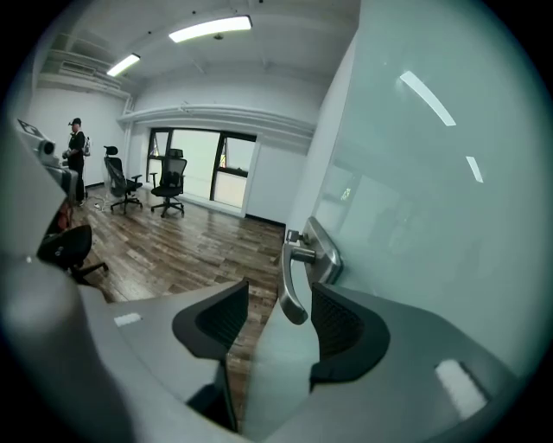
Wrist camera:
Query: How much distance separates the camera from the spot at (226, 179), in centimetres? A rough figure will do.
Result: 273cm.
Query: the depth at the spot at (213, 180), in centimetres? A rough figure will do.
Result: 271cm.
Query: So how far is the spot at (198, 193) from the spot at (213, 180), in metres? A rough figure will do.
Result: 0.55m.
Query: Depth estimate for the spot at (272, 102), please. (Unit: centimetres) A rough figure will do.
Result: 186cm.
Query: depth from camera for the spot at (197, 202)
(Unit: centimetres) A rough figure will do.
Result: 267cm.
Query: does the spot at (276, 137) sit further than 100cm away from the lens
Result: Yes.
